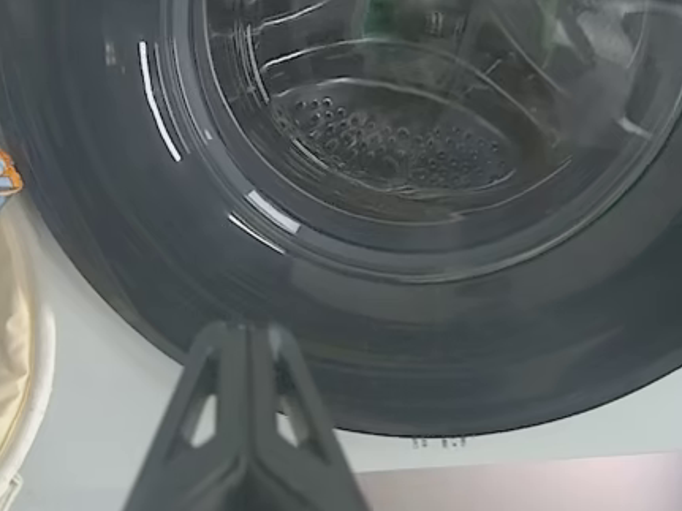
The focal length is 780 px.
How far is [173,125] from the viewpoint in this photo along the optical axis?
0.469 m

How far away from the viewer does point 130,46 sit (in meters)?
0.448

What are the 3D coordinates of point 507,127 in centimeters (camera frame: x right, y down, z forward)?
(9.9, -7.6, 47.2)

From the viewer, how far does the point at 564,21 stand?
44.5cm

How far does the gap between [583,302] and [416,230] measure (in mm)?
107

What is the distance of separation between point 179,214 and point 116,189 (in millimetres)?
42

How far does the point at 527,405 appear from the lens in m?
0.466

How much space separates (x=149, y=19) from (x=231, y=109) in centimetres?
7.5

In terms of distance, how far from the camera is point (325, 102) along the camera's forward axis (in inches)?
19.29

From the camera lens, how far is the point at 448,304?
494 mm

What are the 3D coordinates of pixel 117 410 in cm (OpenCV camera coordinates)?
(-17.4, 12.3, 59.7)

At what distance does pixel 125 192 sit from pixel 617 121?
28.8cm

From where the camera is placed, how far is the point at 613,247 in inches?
18.34

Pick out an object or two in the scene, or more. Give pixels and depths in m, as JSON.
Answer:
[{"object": "drum", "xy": [399, 138], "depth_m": 0.492}]

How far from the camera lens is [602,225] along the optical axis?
46.5 centimetres
